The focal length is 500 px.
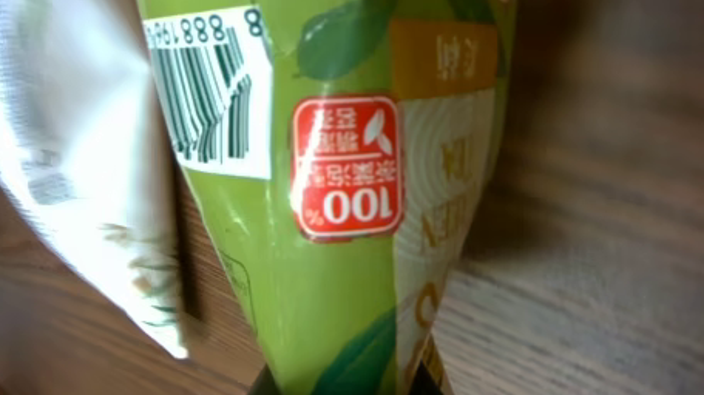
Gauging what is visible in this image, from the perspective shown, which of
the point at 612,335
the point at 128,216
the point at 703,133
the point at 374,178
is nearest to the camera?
the point at 374,178

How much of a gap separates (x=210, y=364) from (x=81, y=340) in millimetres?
123

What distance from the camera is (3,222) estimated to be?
1.040ft

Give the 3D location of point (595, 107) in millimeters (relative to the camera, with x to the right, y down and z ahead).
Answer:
(58, -21, 118)

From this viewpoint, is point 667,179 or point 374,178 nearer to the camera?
point 374,178

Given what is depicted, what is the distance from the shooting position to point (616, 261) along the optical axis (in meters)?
0.128

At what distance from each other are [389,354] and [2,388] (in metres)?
0.494

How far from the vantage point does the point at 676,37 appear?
0.346 feet

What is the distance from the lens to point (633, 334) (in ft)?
0.434

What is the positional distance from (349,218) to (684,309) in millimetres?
105

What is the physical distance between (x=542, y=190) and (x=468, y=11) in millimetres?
76

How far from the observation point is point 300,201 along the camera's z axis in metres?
0.061

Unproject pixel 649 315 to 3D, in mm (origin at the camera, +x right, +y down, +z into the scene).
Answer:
(75, 30, 129)

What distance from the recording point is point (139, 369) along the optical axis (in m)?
0.283

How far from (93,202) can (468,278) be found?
139 mm

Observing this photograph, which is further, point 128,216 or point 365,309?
point 128,216

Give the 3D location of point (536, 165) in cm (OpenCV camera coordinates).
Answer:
(4.8, -0.8, 13.0)

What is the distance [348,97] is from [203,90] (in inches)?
0.78

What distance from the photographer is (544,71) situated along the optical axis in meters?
0.121

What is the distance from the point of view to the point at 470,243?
5.82 inches

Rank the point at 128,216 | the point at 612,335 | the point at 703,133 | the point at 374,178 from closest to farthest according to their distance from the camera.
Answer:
the point at 374,178 < the point at 703,133 < the point at 612,335 < the point at 128,216

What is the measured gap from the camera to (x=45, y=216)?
7.31 inches
